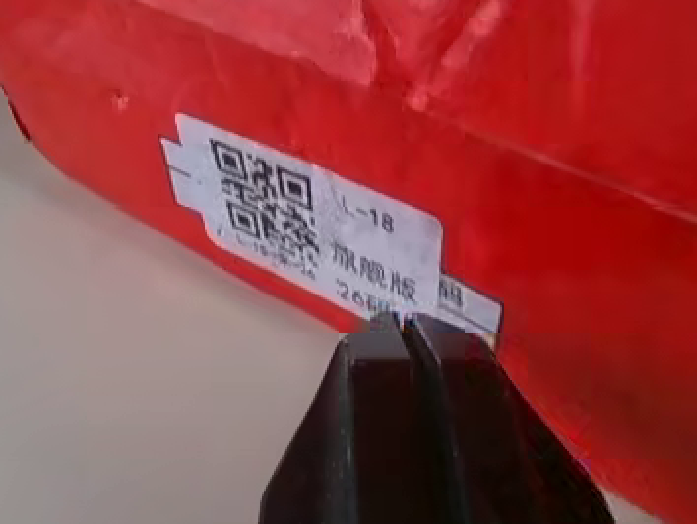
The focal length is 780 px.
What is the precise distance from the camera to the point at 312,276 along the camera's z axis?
134 mm

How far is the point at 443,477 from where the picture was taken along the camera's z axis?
6.8 cm

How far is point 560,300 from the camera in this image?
97mm

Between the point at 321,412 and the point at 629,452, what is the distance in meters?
0.05

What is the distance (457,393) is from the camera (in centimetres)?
8.2

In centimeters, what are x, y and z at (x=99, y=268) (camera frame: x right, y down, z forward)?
(-4.9, 0.1, 15.0)

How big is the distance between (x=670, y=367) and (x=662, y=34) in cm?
4.1

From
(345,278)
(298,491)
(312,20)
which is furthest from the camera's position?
(345,278)

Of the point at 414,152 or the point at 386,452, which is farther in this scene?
the point at 414,152

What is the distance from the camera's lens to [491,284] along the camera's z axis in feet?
0.34

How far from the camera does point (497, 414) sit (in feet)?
0.26

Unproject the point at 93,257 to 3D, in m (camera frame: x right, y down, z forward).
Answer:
(-0.051, -0.001, 0.152)

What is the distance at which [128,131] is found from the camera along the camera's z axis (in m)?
0.14

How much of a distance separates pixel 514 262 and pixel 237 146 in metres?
0.05

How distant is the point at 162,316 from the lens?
0.14 m

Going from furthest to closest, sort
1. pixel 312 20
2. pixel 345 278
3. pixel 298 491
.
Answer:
pixel 345 278, pixel 312 20, pixel 298 491

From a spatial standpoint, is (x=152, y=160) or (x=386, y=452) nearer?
(x=386, y=452)

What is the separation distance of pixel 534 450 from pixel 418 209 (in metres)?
0.04

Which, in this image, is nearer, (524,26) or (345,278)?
(524,26)

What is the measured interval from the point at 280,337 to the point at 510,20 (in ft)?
0.25

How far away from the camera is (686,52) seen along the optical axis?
7.0 cm

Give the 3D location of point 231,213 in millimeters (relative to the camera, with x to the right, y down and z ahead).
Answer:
(-21, -8, 137)
